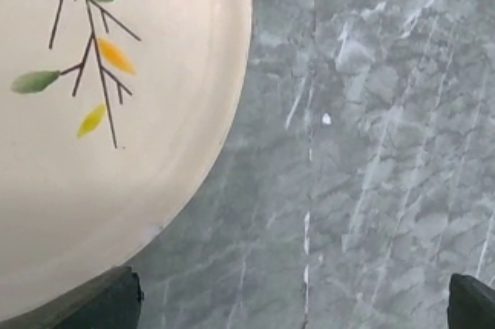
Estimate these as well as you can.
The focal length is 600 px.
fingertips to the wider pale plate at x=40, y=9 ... 11.4 centimetres
